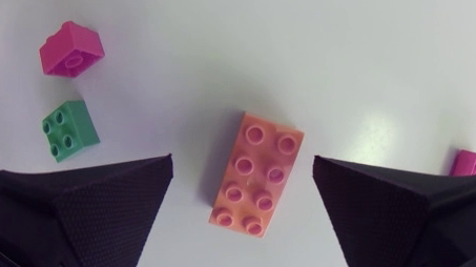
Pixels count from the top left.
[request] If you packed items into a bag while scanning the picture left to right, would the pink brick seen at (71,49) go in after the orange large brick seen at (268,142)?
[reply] No.
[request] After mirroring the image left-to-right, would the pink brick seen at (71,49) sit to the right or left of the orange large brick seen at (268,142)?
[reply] Right.
